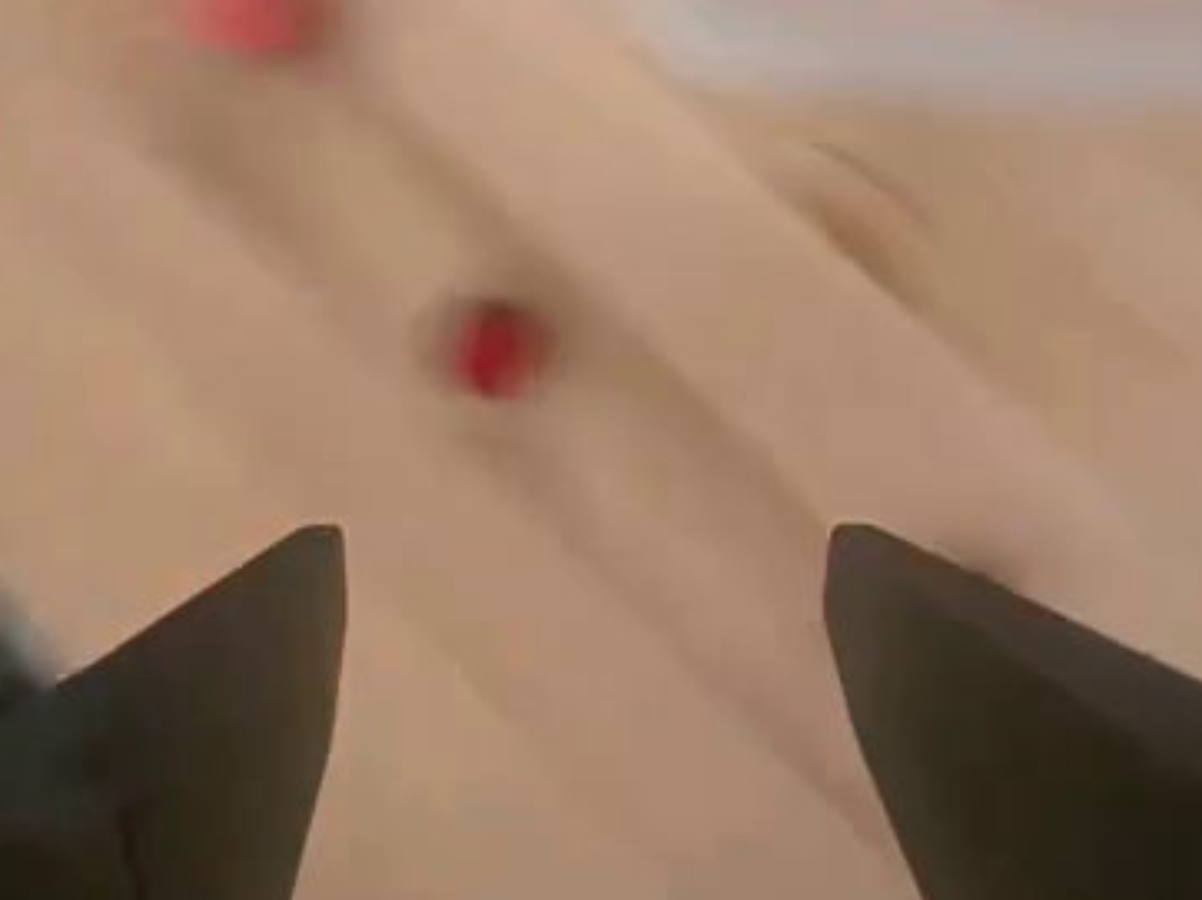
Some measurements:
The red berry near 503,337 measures 22 mm across.
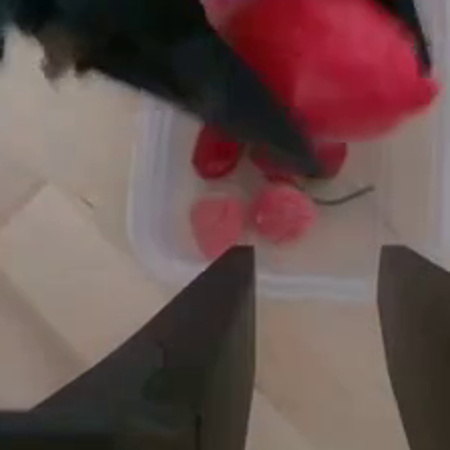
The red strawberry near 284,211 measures 25 mm across.
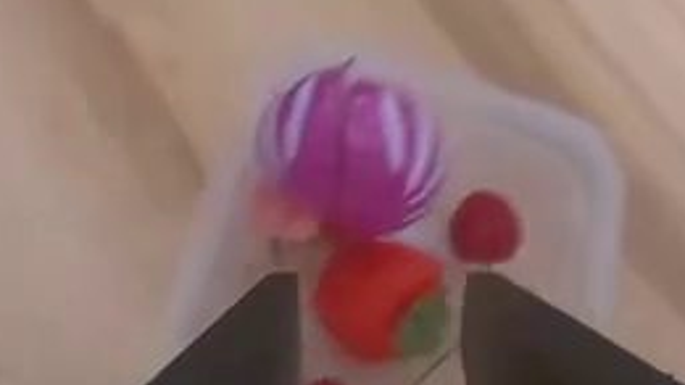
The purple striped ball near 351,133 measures 54 mm across.
